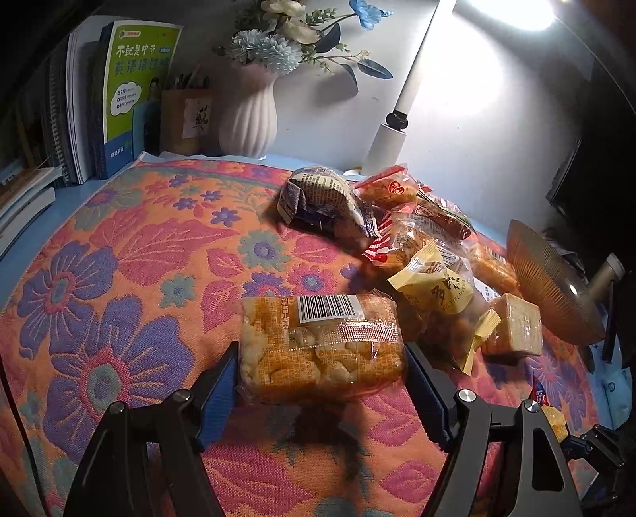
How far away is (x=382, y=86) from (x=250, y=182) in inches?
11.57

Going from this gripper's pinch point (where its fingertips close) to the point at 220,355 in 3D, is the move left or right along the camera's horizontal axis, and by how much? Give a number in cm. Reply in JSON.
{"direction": "left", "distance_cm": 5.8}

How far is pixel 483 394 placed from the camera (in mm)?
155

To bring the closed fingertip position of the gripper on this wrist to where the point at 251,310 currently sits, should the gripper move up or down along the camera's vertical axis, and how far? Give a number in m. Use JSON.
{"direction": "up", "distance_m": 0.021}

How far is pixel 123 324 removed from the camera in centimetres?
11.8

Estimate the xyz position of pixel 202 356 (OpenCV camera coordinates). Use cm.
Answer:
(-6.9, 4.4, 12.7)

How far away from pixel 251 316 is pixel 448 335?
131mm

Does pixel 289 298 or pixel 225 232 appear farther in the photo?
pixel 225 232

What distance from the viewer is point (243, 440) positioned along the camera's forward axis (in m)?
0.102

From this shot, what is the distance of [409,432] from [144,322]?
7.11 inches

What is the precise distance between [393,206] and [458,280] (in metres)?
0.124

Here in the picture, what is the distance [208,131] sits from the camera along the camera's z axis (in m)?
0.339

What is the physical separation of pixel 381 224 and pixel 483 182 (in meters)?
0.383

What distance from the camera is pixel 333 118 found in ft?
1.197

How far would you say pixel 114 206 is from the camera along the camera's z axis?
0.187 m

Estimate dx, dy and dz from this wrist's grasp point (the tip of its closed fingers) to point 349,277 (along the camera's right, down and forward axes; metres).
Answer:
(0.026, -0.038, 0.078)

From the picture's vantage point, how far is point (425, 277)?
0.152 meters

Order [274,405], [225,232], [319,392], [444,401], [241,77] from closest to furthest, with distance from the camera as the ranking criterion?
[444,401]
[319,392]
[274,405]
[225,232]
[241,77]

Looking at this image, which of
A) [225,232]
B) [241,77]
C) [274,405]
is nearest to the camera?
[274,405]

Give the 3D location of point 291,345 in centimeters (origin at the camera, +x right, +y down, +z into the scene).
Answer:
(-1.2, 2.7, 10.2)

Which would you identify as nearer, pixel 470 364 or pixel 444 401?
pixel 444 401

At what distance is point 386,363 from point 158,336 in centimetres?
13.0

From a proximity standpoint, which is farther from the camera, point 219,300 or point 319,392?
point 219,300

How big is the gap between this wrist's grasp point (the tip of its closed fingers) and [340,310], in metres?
0.029

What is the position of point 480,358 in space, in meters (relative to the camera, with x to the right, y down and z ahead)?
(0.148, 0.071, 0.182)

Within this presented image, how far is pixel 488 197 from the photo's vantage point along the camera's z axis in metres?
0.442

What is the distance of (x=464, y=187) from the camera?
436mm
